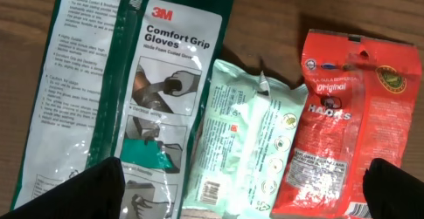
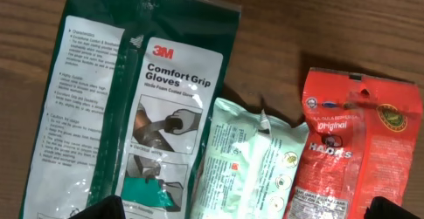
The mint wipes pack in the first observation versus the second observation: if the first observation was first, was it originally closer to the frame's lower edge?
no
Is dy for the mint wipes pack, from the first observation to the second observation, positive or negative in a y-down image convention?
positive
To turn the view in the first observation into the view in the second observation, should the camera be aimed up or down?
up
